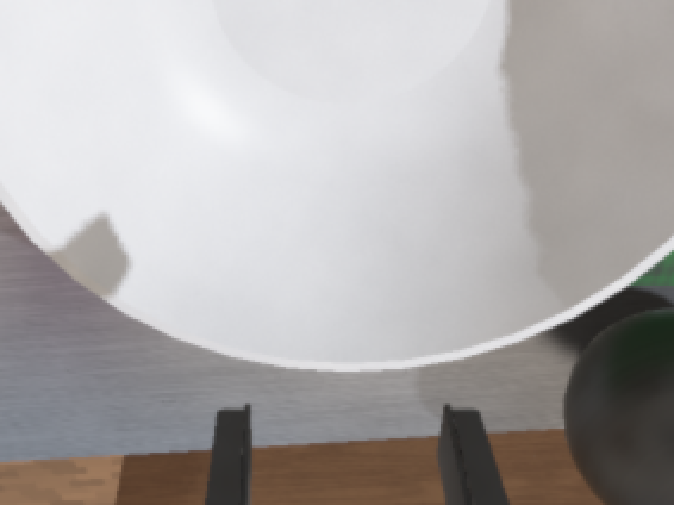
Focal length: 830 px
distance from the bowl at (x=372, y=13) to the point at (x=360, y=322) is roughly 81 mm
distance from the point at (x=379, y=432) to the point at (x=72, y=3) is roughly 202 mm
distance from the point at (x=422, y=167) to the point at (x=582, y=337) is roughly 103 mm
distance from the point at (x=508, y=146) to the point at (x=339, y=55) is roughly 51 mm
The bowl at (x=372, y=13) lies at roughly 209 mm from the camera.
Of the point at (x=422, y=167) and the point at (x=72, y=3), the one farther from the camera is the point at (x=422, y=167).
